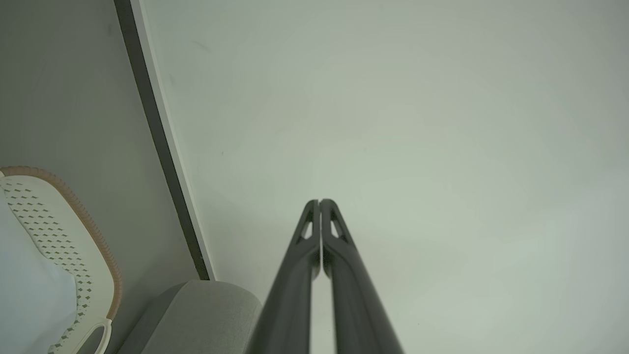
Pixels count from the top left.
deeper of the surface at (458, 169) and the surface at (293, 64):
the surface at (458, 169)
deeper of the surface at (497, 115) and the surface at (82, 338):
the surface at (497, 115)
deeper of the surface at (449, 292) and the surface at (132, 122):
the surface at (449, 292)
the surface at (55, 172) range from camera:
42.5 cm
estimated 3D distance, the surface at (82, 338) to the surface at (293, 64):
67.0 cm
